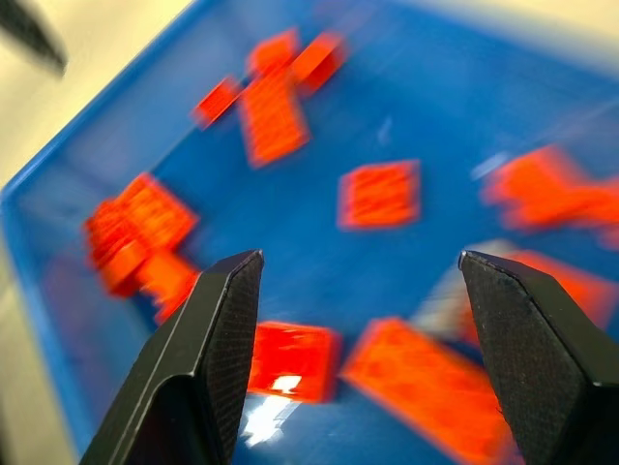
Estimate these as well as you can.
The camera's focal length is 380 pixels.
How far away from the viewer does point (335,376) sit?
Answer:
about 16.4 cm
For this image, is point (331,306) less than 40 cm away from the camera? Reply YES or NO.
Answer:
YES
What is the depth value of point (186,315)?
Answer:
about 6.8 cm
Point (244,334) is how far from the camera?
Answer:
about 8.0 cm
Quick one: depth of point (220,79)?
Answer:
about 26.9 cm
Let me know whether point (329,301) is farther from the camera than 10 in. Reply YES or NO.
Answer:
NO
